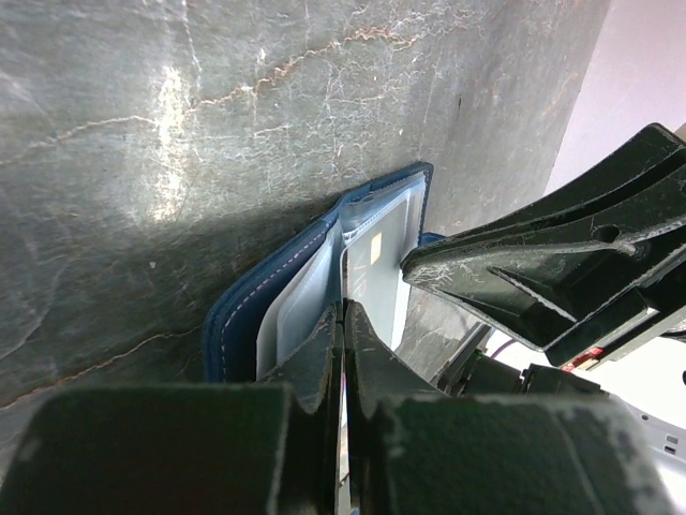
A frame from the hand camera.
To reach the card holder located at x=273, y=311, the hand has to go left.
